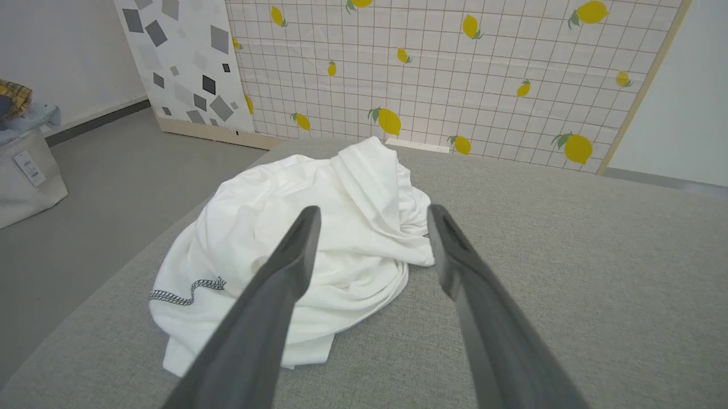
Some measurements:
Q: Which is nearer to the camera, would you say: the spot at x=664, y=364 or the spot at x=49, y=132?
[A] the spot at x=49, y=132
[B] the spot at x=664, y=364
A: B
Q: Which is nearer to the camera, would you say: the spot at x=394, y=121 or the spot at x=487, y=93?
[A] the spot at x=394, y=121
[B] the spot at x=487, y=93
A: B
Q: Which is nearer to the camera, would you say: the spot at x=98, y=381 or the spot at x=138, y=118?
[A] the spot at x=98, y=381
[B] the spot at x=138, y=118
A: A
